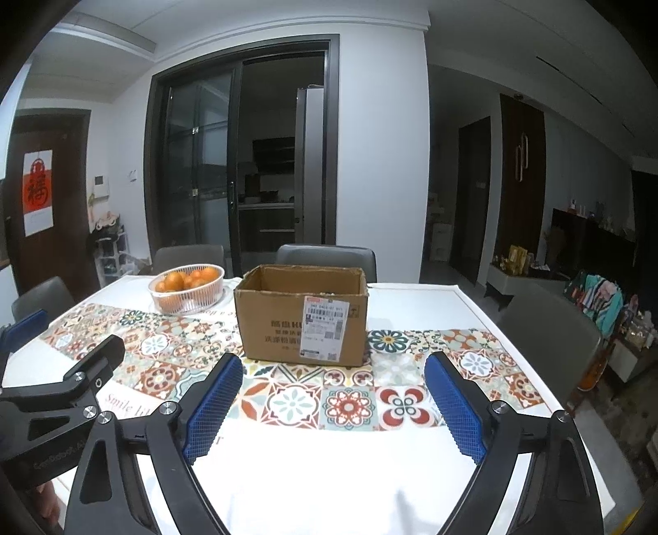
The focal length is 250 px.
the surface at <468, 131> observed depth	2.60 metres.
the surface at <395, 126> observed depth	1.34 metres.
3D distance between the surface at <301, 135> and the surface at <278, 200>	2.14 metres.
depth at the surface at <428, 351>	0.50 metres.
